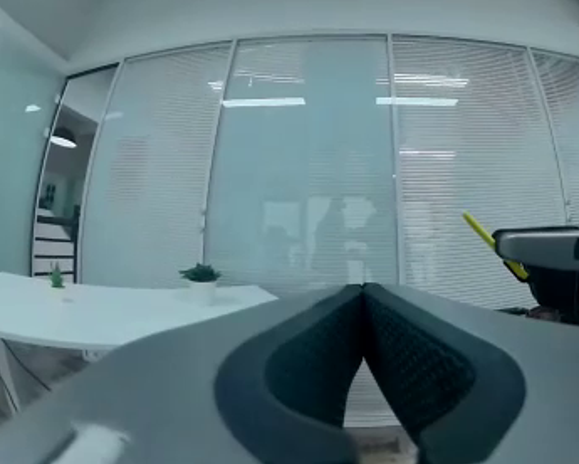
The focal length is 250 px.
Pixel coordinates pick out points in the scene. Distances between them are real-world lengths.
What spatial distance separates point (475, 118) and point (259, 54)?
4.959 ft

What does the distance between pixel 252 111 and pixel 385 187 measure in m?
0.929

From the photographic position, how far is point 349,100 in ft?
4.345

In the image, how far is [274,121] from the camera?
4.716 feet

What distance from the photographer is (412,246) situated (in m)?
1.253

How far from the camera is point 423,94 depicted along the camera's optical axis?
1.211 m

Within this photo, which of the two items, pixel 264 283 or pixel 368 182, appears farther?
pixel 264 283

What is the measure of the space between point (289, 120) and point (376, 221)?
0.778 m

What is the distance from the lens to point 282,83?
142.9 cm

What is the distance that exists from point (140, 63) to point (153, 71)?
21.8cm

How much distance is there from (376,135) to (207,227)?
111.4 centimetres

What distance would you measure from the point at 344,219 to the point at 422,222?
1.380 ft

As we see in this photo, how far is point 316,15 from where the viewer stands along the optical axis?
1.357m

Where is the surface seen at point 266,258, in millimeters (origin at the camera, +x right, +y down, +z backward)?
(-127, 141, -1442)

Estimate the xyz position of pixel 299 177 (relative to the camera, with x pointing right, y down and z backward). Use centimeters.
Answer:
(4.9, -29.8, -139.8)

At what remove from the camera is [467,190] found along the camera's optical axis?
1.166 meters

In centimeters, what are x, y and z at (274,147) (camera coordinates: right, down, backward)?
(-10.1, -48.1, -143.6)

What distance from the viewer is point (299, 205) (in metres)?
1.397

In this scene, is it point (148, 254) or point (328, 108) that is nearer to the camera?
point (328, 108)

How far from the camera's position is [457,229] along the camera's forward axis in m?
1.189
